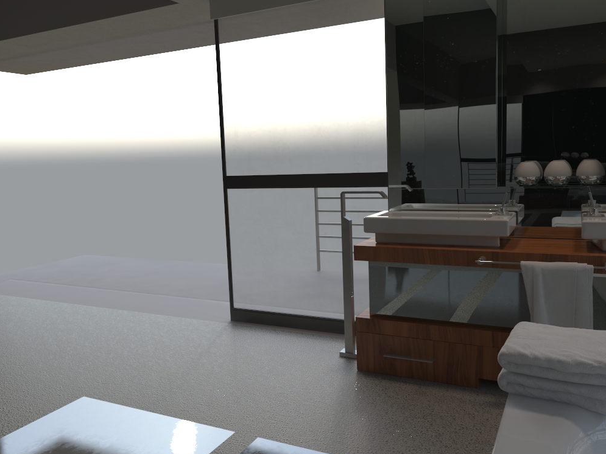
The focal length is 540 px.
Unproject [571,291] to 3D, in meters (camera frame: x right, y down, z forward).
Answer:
(1.19, 0.28, 2.39)

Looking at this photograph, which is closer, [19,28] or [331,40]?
[19,28]

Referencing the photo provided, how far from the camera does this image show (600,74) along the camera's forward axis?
290 centimetres

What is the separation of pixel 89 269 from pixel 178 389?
152 inches

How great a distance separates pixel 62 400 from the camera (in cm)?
278

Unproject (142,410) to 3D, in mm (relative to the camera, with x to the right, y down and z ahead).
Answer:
(-782, 893, 2629)

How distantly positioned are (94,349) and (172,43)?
298cm

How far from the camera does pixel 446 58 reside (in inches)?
119

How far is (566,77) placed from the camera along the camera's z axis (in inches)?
117

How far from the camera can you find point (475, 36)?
2.94 meters

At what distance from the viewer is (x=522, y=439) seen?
4.23ft

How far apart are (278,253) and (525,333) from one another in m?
4.90

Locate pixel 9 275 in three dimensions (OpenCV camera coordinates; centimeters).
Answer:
(-333, 55, 610)

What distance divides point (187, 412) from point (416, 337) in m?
1.22

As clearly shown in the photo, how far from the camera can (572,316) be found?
2.40 m

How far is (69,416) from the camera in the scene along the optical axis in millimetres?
2594

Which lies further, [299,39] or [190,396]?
[299,39]

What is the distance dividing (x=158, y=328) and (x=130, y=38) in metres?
2.63

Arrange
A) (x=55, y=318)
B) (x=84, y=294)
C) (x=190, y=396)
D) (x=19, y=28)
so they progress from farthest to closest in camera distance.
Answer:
(x=84, y=294) > (x=19, y=28) > (x=55, y=318) > (x=190, y=396)

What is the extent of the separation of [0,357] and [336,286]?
20.8 ft

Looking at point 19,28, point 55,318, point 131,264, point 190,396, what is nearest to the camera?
point 190,396

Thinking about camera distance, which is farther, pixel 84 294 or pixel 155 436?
pixel 84 294

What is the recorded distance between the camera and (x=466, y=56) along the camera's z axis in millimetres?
2970
